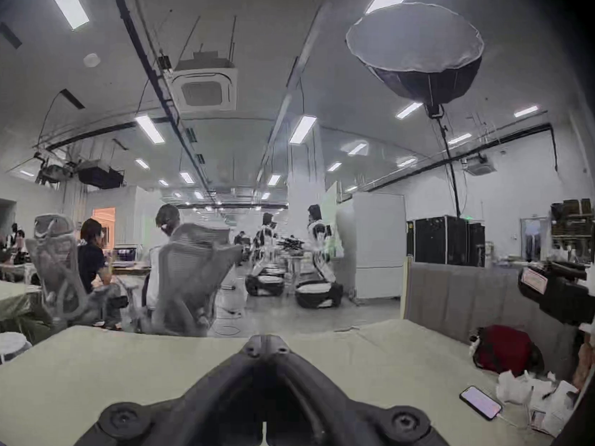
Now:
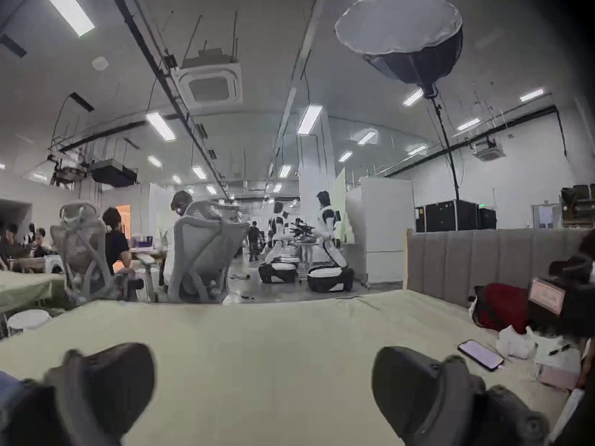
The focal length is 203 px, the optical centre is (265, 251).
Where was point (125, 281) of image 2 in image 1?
[104, 300]
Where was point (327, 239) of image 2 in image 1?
[317, 254]
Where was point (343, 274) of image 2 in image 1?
[332, 290]
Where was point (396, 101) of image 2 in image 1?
[390, 113]
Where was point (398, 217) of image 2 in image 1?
[389, 233]
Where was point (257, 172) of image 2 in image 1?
[246, 179]
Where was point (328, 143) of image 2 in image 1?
[319, 153]
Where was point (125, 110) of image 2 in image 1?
[115, 110]
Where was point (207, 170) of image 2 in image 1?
[195, 175]
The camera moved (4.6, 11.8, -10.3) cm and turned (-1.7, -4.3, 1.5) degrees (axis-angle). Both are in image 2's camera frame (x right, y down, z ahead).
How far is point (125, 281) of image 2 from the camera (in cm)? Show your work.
Match in image 1: (104, 300)
Lens distortion: too large to triangulate
Depth by eye ~ 141.0 cm
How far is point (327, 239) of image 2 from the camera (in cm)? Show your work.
Match in image 1: (317, 254)
Lens distortion: small
Corrected for the turn = (317, 254) rotated by (1.7, 4.3, -1.5) degrees = (334, 246)
Parallax in x = 334 - 327 = 7 px, too small to triangulate
Depth by eye ~ 289.0 cm
